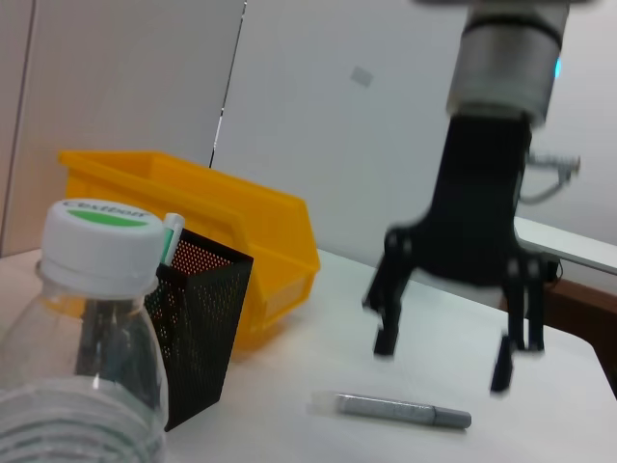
What's the camera's distance to the point at (50, 267)? [meters] No need to be exact. Leave out the unit.
Answer: 0.16
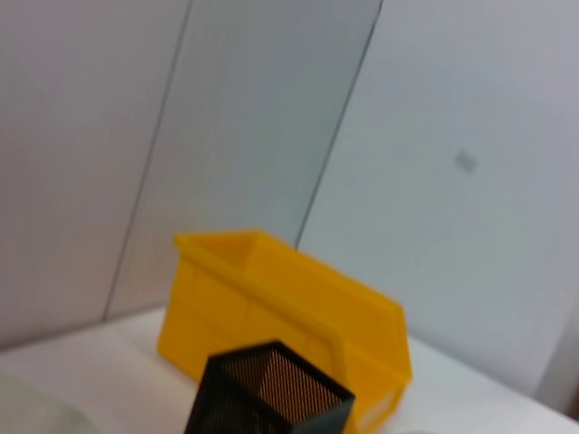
What's the camera's distance to the point at (574, 348)? [meters] No need to be exact. Leave out the unit.
Answer: 2.43
